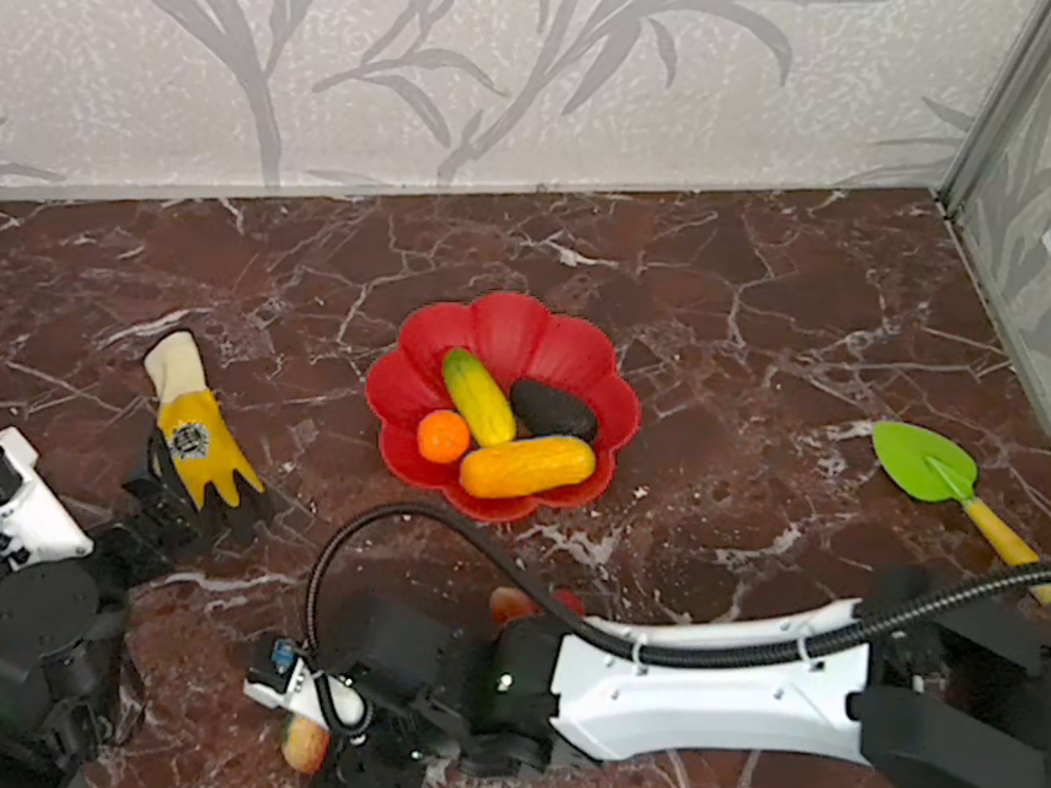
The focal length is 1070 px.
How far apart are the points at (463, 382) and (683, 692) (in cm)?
50.5
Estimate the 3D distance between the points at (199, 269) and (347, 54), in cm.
28.3
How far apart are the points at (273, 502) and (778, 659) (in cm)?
56.1
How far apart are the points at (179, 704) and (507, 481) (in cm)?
33.5
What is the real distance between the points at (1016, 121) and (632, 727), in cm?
90.2
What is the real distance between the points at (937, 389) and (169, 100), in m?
0.861
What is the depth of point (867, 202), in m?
1.245
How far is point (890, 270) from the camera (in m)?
1.174
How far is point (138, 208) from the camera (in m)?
1.227
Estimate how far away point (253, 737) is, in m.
0.854
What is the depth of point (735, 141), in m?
1.242
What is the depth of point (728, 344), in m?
1.109
